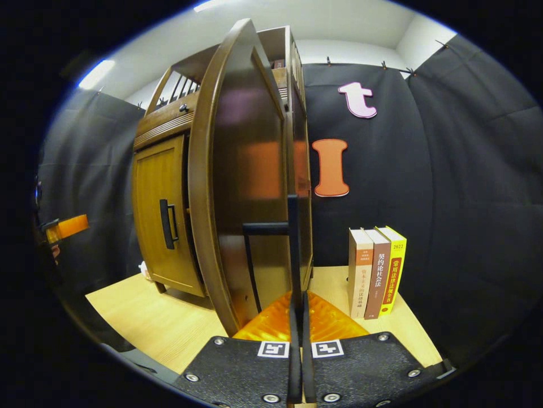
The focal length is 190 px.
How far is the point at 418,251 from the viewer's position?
190mm

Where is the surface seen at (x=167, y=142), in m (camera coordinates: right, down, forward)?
(-0.092, -0.059, 0.130)

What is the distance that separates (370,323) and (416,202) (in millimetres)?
195

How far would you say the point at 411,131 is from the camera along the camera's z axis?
188mm

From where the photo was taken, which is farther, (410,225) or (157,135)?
(410,225)

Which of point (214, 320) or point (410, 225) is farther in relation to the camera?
point (410, 225)

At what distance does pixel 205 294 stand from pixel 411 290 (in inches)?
11.33

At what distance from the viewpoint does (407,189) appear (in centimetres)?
19.5

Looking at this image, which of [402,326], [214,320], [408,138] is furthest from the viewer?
[408,138]

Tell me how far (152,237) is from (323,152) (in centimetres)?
23.1

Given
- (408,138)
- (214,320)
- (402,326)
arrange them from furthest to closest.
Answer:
(408,138) → (214,320) → (402,326)

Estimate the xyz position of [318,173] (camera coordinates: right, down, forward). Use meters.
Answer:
(0.062, -0.046, 0.231)

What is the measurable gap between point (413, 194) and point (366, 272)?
17.8cm

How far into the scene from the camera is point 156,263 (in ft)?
0.471

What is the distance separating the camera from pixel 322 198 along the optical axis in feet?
0.769

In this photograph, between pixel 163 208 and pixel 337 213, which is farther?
pixel 337 213

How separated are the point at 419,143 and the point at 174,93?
367 mm

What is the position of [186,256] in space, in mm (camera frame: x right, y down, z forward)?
(-68, 45, 126)

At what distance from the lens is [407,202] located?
19.6 cm

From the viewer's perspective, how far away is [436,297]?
0.160 metres

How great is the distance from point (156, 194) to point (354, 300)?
0.182 m

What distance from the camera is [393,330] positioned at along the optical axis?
71 mm

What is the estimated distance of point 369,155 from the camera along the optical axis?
0.212 metres
